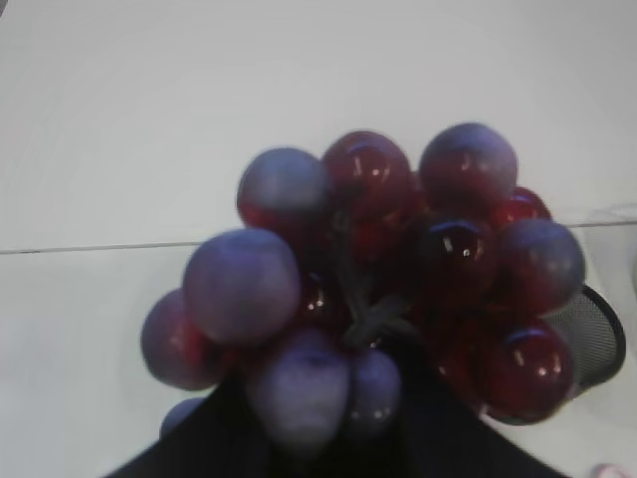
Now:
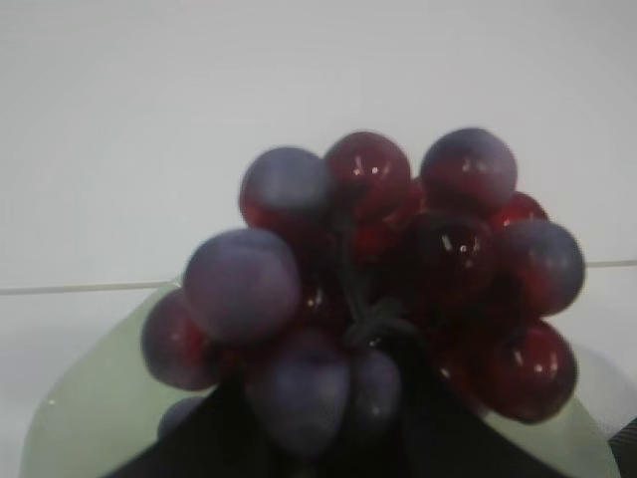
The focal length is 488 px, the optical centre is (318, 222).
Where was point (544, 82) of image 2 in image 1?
[487, 88]
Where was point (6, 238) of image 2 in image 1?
[121, 214]
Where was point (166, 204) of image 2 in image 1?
[219, 190]
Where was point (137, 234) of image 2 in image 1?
[204, 211]
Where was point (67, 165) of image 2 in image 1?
[148, 161]
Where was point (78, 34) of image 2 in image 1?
[132, 44]
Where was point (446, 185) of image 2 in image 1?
moved
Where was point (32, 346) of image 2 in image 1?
[154, 281]
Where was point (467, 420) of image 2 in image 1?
on the gripper
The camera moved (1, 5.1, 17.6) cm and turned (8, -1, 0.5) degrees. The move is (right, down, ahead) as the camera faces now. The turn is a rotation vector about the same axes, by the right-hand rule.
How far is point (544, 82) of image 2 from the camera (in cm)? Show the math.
In image 1: (487, 88)
Lens distortion: small
Without the rotation = (487, 88) rotated by (-8, 1, -0.5) degrees = (491, 157)
Disparity in y = 157 − 82 = 75 px
Pixels from centre = 157 − 222 = -65 px
Depth = (focal length × move down − pixels from centre × move ahead) ÷ disparity = (488 × 5.1 − (-65) × 17.6) ÷ 75 = (2488.8 − (-1144)) ÷ 75 = 3632.8 ÷ 75 = 48.4 cm
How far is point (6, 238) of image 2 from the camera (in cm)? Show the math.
In image 1: (121, 214)
Lens distortion: small
Without the rotation = (121, 214) rotated by (-8, 1, -0.5) degrees = (130, 284)
Disparity in x = 130 − 6 = 124 px
Pixels from centre = 130 − 318 = -188 px
Depth = (focal length × move right − pixels from centre × move ahead) ÷ disparity = (488 × 1 − (-188) × 17.6) ÷ 124 = (488 − (-3308.8)) ÷ 124 = 3796.8 ÷ 124 = 30.6 cm
